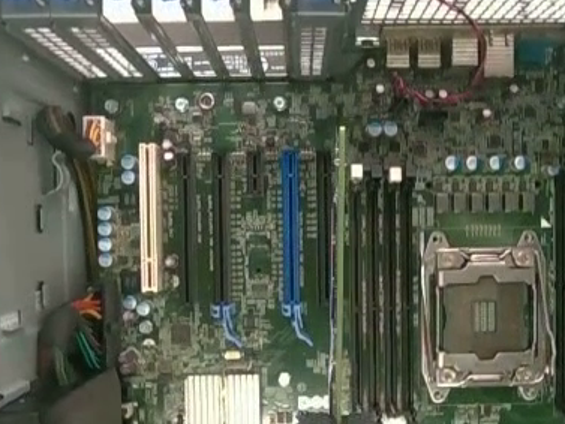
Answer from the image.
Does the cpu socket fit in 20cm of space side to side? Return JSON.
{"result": true}
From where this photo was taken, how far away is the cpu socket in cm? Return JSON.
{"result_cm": 35.5}
